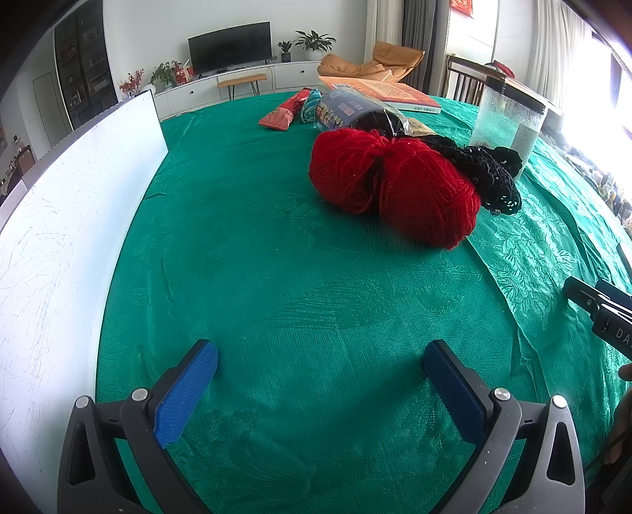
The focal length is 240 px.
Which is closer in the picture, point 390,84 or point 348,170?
point 348,170

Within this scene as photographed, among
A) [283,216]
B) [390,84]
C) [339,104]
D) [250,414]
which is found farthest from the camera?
[390,84]

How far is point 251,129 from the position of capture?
274 mm

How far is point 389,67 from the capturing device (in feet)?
4.806

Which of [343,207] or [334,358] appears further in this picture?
[343,207]

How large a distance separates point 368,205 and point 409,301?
0.064m

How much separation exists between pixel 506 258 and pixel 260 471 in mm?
206

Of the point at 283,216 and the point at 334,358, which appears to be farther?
the point at 283,216

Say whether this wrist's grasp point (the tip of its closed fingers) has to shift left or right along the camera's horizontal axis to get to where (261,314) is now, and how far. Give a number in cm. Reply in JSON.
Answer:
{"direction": "left", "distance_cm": 3.0}

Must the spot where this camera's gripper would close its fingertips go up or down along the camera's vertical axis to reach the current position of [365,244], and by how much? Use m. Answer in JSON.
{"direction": "up", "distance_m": 0.052}

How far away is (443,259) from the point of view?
14.6 centimetres

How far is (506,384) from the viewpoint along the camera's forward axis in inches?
3.70

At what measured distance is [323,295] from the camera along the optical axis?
0.131 metres

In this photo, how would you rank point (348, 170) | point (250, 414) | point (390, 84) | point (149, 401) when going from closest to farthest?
1. point (149, 401)
2. point (250, 414)
3. point (348, 170)
4. point (390, 84)

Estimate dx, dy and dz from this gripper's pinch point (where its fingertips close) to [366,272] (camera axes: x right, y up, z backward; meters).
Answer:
(0.027, 0.034, -0.009)

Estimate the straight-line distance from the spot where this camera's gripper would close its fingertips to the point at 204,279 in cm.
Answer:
7.6

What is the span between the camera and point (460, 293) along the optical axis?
13.0cm

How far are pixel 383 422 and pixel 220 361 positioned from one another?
0.082 meters

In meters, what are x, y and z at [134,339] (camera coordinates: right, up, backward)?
(-0.110, -0.041, -0.110)

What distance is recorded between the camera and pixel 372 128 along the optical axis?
17.3 cm

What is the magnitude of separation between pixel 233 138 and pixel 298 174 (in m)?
0.134

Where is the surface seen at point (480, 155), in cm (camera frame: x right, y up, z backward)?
(10.3, 7.4, -11.8)

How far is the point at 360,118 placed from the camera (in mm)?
173

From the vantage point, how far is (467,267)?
14.2 cm

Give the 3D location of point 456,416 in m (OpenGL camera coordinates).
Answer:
(0.051, -0.054, -0.068)

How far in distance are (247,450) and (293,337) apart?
61mm

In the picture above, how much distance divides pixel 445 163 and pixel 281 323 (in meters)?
0.127
